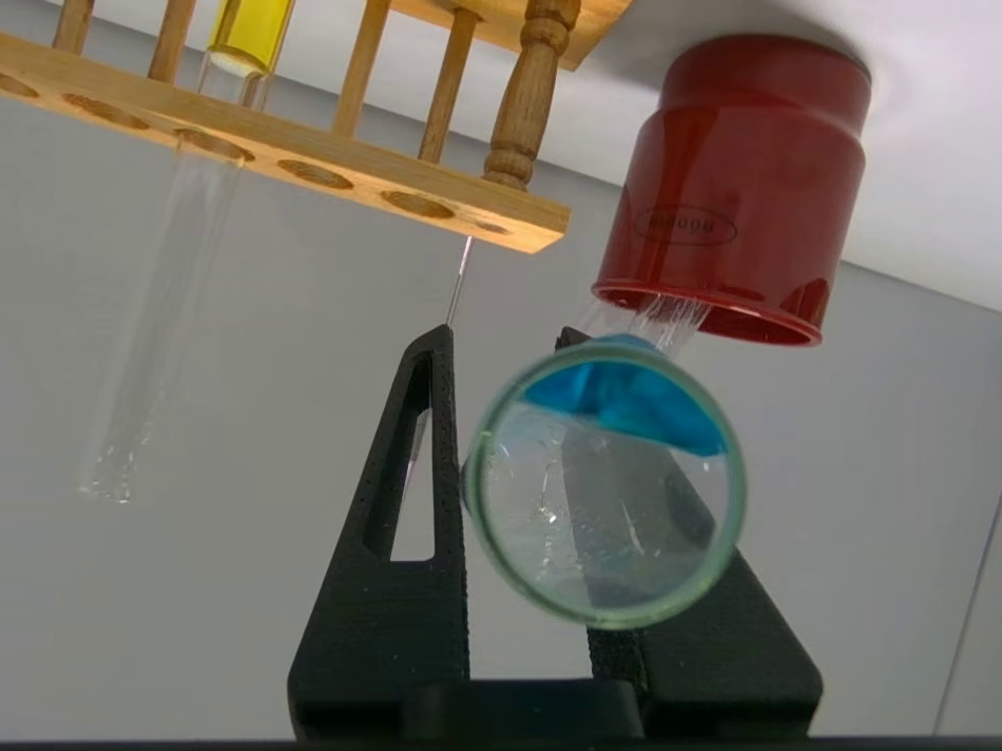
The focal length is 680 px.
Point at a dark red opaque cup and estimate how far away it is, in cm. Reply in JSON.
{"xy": [728, 233], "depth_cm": 21.2}
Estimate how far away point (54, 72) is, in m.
0.171
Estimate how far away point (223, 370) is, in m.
0.391
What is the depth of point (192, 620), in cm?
39.6
